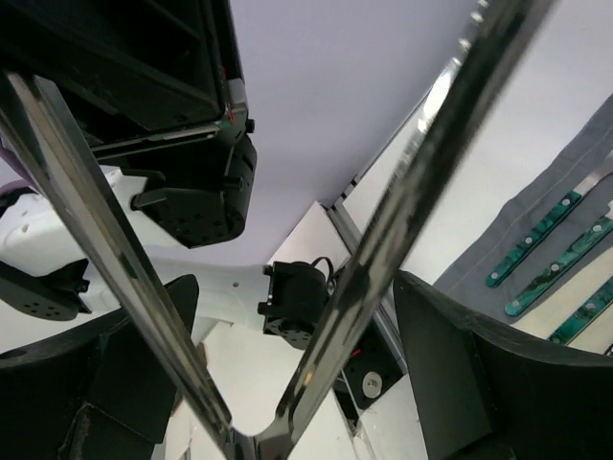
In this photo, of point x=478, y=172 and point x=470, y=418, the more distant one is point x=478, y=172.
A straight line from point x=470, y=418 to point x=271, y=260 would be sixty-nine centimetres long.
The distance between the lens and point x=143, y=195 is twenty-five centimetres.
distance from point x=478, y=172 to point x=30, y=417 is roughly forty-seven centimetres
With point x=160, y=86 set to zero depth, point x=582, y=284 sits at twenty-two centimetres.
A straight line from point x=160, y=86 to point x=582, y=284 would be thirty-five centimetres long.
